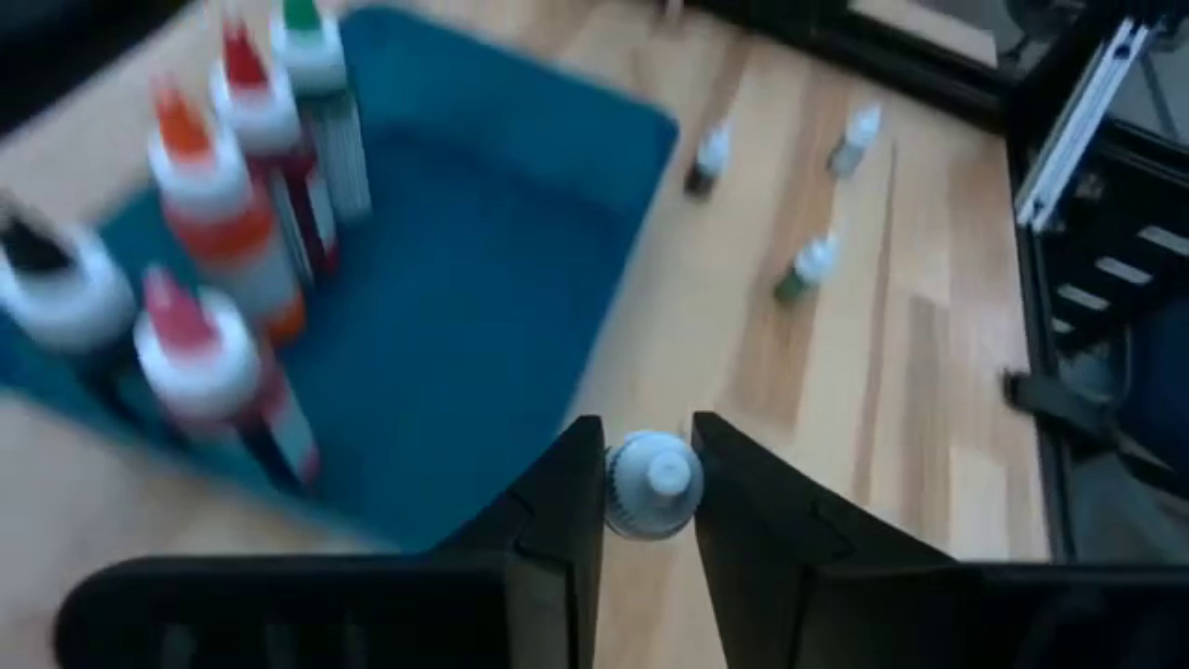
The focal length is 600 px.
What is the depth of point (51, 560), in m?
0.213
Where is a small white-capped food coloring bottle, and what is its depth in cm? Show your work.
Position in the image: (649, 487)
Opposite edges: (653, 432), (653, 539)
Apparent size = 539 - 432 = 107 px
Actual size ≈ 1.8 cm
Distance from the camera = focal length × actual size / apparent size = 600 × 1.8 / 107 = 10.1 cm
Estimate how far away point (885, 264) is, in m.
0.400
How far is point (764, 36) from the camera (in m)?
0.526
